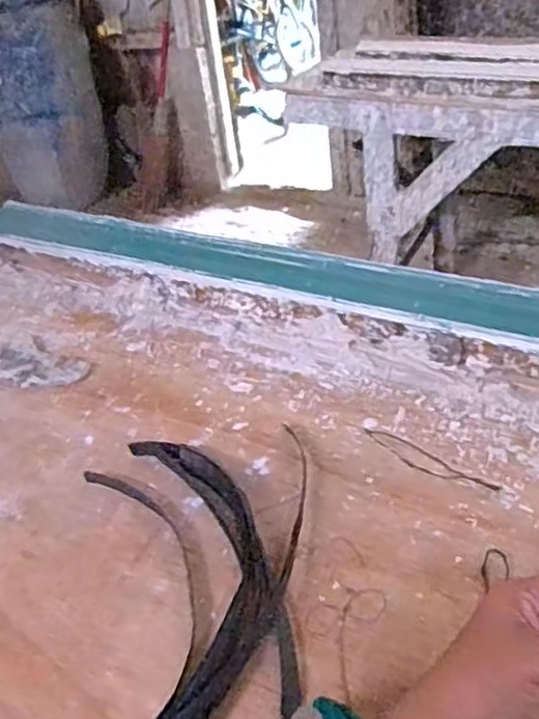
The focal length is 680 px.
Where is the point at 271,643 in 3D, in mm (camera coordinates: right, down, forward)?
(1, 191, 489)

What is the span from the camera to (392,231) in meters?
1.653

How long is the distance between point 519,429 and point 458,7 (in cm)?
206.7

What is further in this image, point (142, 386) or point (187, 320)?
point (187, 320)

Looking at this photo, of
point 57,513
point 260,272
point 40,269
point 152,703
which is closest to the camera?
point 152,703

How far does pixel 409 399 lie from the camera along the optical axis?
26.61 inches

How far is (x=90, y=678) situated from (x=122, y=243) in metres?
0.593

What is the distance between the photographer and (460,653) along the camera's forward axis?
38.8 cm

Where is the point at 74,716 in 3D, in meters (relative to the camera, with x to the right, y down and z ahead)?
(-0.126, 0.227, 0.465)

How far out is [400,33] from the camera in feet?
6.708

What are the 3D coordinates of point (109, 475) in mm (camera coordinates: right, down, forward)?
(-146, 103, 631)

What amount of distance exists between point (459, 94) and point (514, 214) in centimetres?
110.3

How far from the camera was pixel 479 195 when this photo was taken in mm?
2410

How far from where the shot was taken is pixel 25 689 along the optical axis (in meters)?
0.487

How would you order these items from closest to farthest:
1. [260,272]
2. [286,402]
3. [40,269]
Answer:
[286,402]
[260,272]
[40,269]

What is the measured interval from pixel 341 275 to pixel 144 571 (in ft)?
1.274

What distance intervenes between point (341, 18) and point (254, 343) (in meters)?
1.965

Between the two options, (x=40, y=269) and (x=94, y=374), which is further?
(x=40, y=269)

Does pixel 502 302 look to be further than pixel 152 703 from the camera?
Yes

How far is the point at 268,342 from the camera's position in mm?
772

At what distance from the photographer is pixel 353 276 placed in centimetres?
77.1

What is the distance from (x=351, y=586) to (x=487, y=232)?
2157 mm

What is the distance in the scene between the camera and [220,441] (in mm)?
655
